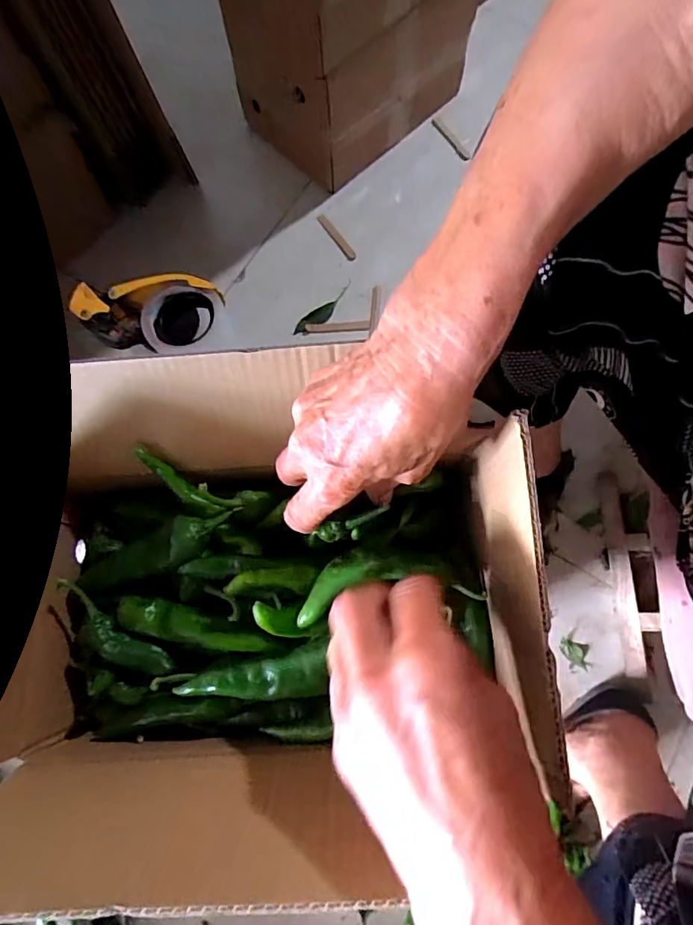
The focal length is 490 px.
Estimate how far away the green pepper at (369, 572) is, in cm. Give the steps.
Endpoints: (297, 617), (449, 568)
Physical span ≈ 9.5 cm
Span in the image = √((449 - 297)² + (617 - 568)²) = 160 px
Distance = focal length · physical span / span in the image = 490 · 9.5 / 160 = 29.1 cm
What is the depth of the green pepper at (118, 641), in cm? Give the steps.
Endpoints: (58, 583), (173, 669)
Physical span ≈ 9.5 cm
Span in the image = √((173 - 58)² + (669 - 583)²) = 144 px
Distance = focal length · physical span / span in the image = 490 · 9.5 / 144 = 32.3 cm
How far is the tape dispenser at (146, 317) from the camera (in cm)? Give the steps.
Endpoints: (69, 311), (223, 297)
Physical span ≈ 19.3 cm
Span in the image = √((223 - 69)² + (311 - 297)²) = 155 px
Distance = focal length · physical span / span in the image = 490 · 19.3 / 155 = 61.0 cm
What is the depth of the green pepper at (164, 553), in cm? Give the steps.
Endpoints: (89, 593), (231, 511)
Physical span ≈ 11.1 cm
Span in the image = √((231 - 89)² + (593 - 511)²) = 164 px
Distance = focal length · physical span / span in the image = 490 · 11.1 / 164 = 33.2 cm
